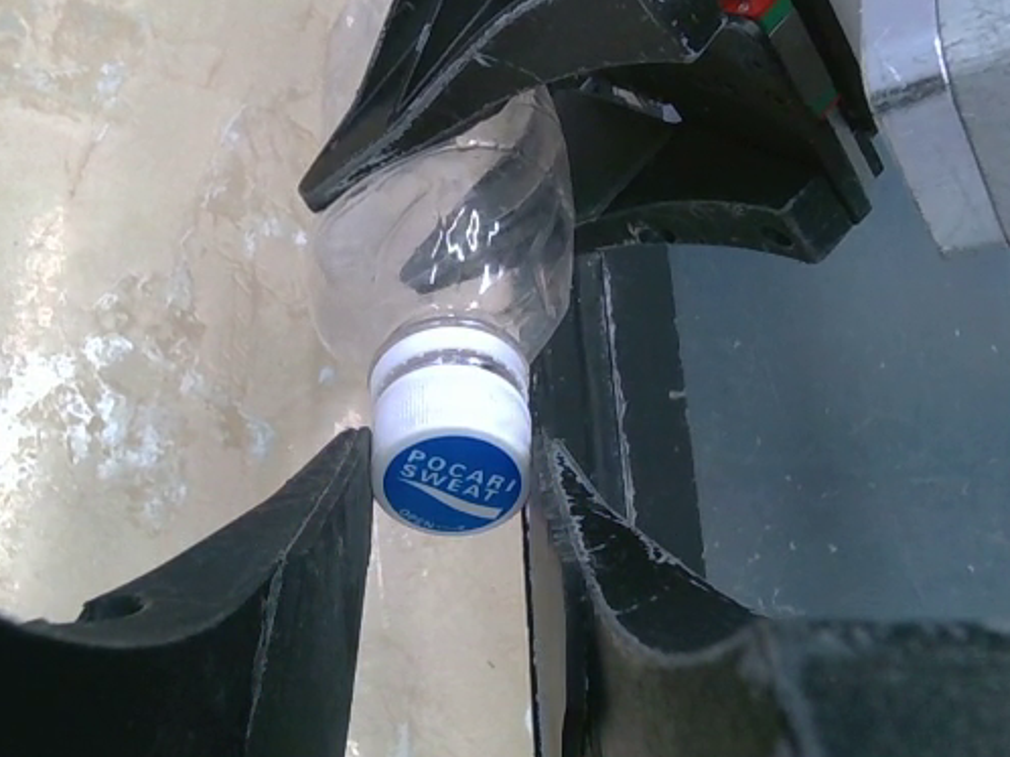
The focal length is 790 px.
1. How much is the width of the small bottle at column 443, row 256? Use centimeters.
approx. 5.9 cm
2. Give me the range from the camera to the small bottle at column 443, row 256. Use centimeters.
approx. 16.8 cm
